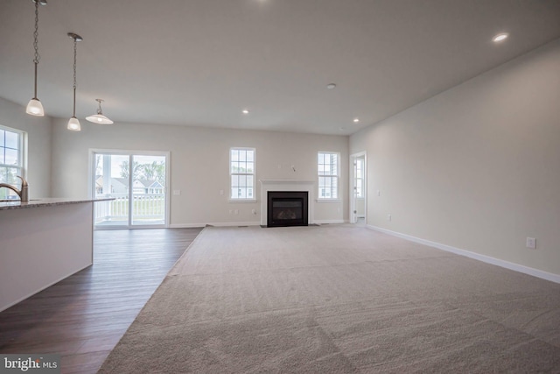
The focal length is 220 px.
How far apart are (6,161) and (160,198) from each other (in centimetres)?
295

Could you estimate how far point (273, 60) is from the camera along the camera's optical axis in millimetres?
2969

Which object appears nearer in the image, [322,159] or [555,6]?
[555,6]

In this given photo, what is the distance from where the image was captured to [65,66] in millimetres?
3131

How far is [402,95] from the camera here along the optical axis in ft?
13.3

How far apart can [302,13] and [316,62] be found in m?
0.87

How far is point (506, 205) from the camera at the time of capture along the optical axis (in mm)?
3035

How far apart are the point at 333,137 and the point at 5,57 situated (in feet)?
22.4

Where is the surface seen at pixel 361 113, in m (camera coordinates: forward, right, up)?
(5.04, 1.89, 1.70)

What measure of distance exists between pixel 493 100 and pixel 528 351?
129 inches

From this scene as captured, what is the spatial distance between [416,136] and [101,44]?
5.37 metres

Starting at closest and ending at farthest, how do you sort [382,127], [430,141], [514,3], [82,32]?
[514,3], [82,32], [430,141], [382,127]

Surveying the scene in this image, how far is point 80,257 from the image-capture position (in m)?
2.93

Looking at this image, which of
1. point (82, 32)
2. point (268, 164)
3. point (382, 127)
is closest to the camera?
point (82, 32)

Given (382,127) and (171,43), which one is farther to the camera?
(382,127)

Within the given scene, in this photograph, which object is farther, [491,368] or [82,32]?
[82,32]

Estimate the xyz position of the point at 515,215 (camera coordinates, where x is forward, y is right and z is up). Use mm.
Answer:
(2936, 3178, -389)

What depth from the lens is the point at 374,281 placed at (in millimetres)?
2523

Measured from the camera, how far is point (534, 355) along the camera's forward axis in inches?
55.5

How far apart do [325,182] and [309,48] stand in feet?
15.6

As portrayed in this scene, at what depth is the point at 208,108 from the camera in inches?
186

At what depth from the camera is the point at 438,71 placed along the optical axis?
3221 mm

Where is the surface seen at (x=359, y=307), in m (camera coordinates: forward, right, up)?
(1.96, 0.71, -1.08)
